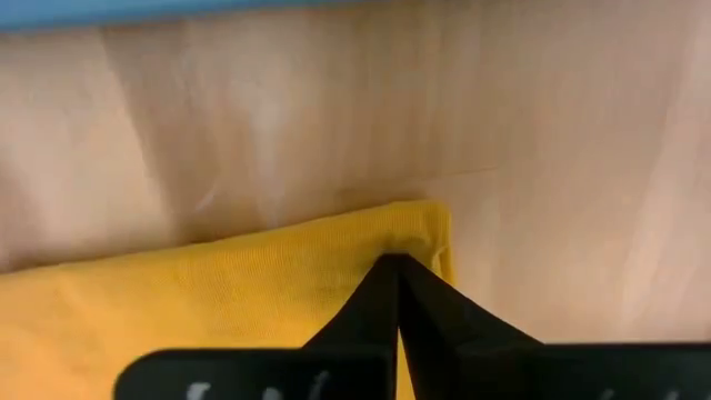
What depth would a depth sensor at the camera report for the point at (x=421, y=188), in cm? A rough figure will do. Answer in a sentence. Seen from the camera, the point at (x=421, y=188) lies at a depth of 10 centimeters.
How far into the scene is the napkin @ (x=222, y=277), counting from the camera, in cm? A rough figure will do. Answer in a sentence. The camera sees the napkin @ (x=222, y=277) at a depth of 10 centimeters.
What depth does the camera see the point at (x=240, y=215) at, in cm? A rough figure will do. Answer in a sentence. The camera is separated from the point at (x=240, y=215) by 10 centimeters.
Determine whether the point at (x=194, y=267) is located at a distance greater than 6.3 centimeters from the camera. yes
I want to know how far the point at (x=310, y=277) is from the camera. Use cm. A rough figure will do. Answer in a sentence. From the lens, the point at (x=310, y=277) is about 11 centimeters away.
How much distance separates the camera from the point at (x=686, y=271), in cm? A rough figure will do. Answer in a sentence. Looking through the camera, the point at (x=686, y=271) is about 12 centimeters away.
